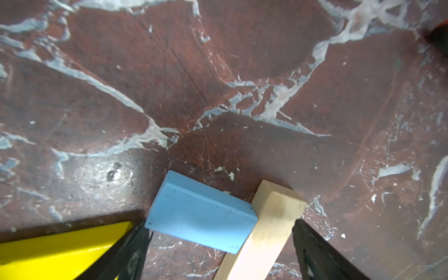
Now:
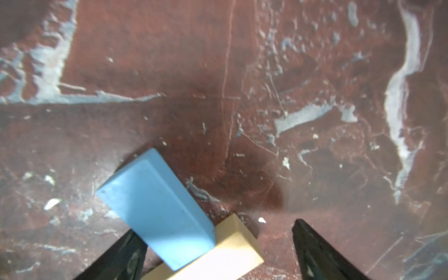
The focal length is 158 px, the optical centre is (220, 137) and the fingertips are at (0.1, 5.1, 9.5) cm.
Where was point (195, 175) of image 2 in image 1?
[322, 194]
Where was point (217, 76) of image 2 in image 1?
[364, 133]
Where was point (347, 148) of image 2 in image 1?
[407, 196]
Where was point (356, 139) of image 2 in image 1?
[413, 191]
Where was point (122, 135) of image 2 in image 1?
[295, 155]
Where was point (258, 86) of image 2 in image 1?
[381, 145]
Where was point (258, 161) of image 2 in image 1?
[360, 193]
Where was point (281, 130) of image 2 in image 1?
[380, 176]
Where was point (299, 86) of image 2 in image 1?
[400, 151]
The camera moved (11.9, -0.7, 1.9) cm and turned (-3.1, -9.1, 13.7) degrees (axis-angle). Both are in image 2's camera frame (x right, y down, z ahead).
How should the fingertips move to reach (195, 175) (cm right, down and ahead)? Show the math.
Same point in image 1: (322, 194)
Lens distortion: small
Corrected for the turn = (322, 194) rotated by (3.1, 9.1, -13.7) degrees = (371, 160)
Parallax in x = 371 - 195 = 176 px
Pixels from centre = 371 - 220 = 151 px
Depth = (focal length * move right - pixels from centre * move ahead) / parallax = (158 * 11.9 - 151 * 1.9) / 176 = (1880.2 - 286.9) / 176 = 1593.3 / 176 = 9.1 cm
Right of the camera ~ -1.4 cm
Down from the camera ~ 2.0 cm
From the fingertips = (right, down, depth) - fingertips = (-1.4, 2.0, 9.1) - (0.1, 5.1, 9.5) = (-1.5, -3.1, -0.4) cm
Is that point where the fingertips would close? no
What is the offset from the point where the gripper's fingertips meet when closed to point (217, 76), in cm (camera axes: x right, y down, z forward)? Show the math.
Same point in image 1: (364, 133)
Lens distortion: small
Corrected for the turn = (364, 133) rotated by (3.1, 9.1, -13.7) degrees = (412, 79)
Parallax in x = 412 - 217 = 195 px
Pixels from centre = 412 - 220 = 192 px
Depth = (focal length * move right - pixels from centre * move ahead) / parallax = (158 * 11.9 - 192 * 1.9) / 195 = (1880.2 - 364.8) / 195 = 1515.4 / 195 = 7.8 cm
Right of the camera ~ -0.1 cm
Down from the camera ~ -2.8 cm
From the fingertips = (right, down, depth) - fingertips = (-0.1, -2.8, 7.8) - (0.1, 5.1, 9.5) = (-0.2, -7.9, -1.7) cm
Is that point where the fingertips would close? no
